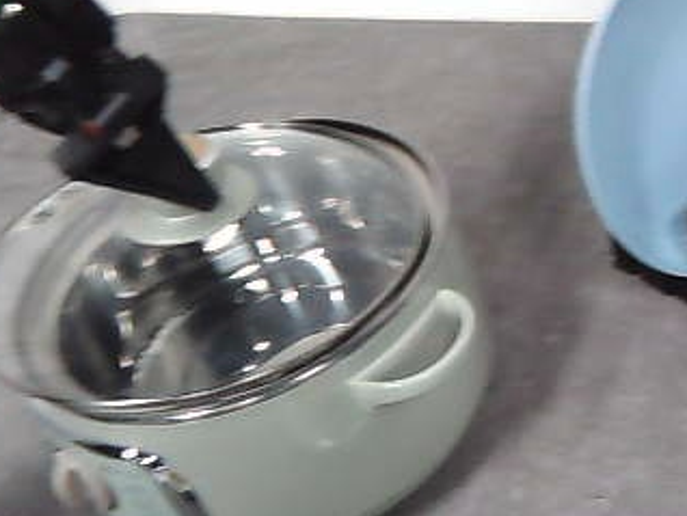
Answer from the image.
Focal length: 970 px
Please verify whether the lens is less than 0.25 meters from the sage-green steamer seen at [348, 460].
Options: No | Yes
No
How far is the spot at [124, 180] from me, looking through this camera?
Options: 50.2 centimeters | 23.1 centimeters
50.2 centimeters
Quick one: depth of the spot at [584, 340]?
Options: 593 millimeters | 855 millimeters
593 millimeters
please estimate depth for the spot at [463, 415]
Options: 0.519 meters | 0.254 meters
0.519 meters
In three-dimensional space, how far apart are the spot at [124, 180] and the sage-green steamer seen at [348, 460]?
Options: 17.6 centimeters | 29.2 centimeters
17.6 centimeters
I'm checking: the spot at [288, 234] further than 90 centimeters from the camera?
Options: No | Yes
No
